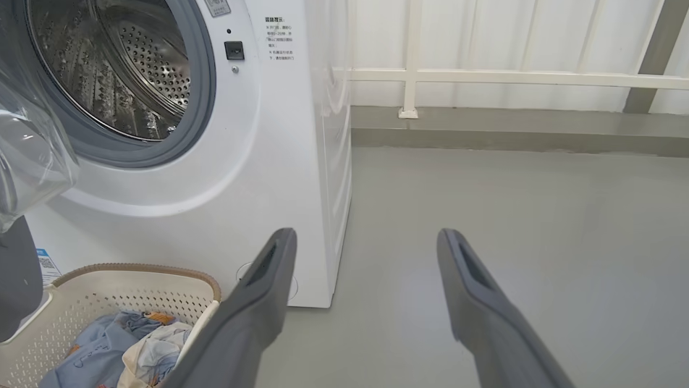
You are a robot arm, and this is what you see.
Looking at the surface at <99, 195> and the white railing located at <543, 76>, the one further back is the white railing located at <543, 76>.
